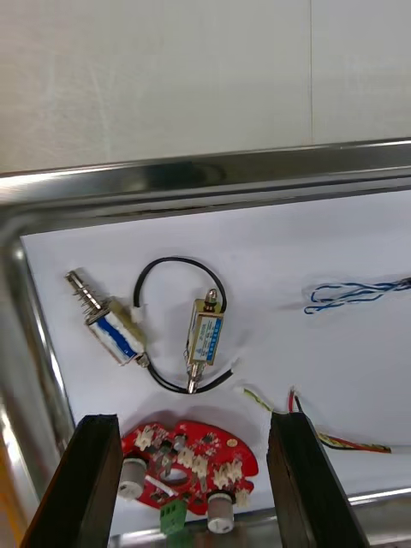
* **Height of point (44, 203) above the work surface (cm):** 2.8
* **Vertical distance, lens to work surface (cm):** 16.2
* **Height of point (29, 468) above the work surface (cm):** 2.5
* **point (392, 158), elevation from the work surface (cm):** 3.1
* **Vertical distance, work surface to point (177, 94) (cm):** 0.0
